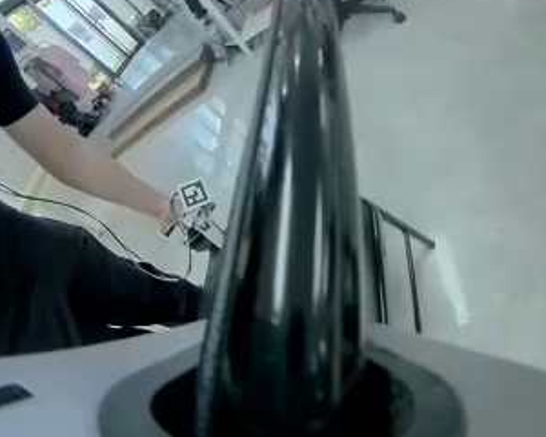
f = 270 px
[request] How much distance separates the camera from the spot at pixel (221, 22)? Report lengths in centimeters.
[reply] 185
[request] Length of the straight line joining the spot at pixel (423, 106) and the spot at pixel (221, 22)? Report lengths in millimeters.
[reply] 1774
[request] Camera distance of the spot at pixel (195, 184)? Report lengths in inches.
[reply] 24
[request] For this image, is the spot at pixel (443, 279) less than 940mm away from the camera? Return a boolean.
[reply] true
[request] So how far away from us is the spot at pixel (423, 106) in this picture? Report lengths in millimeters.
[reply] 932
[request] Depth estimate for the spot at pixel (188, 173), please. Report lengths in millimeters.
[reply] 1826
